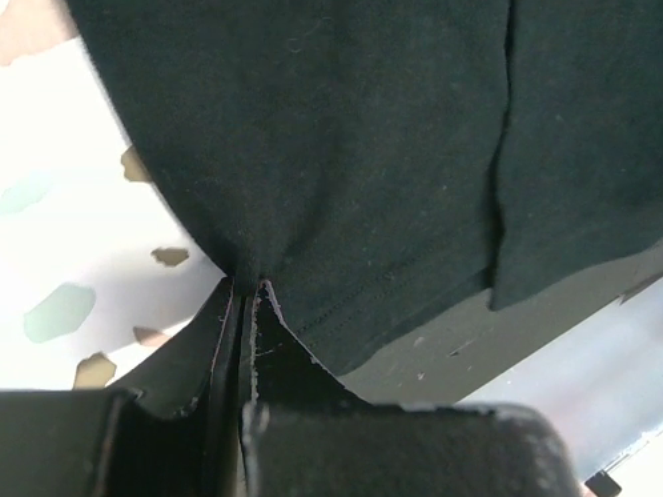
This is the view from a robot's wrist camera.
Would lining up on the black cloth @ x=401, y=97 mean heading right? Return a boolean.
True
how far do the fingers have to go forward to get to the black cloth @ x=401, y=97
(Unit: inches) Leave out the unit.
1.1
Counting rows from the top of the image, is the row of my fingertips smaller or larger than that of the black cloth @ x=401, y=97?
Larger
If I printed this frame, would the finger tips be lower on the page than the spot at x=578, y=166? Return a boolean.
True
